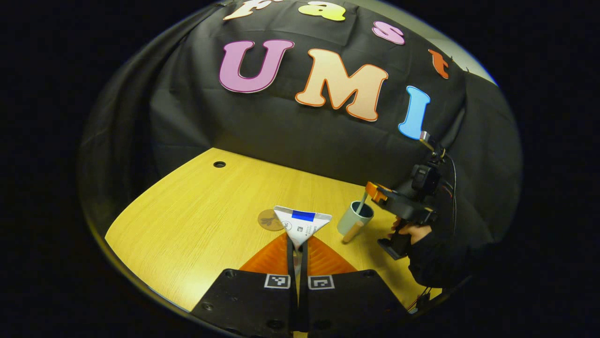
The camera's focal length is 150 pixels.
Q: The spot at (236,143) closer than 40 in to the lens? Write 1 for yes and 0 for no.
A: 1
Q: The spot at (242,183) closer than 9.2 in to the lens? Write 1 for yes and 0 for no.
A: 0
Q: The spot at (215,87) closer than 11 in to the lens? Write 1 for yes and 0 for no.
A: 0
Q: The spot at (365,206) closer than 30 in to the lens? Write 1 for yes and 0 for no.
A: 1
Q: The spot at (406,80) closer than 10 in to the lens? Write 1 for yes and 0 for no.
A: 0
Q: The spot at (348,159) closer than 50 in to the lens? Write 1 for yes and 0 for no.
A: 1
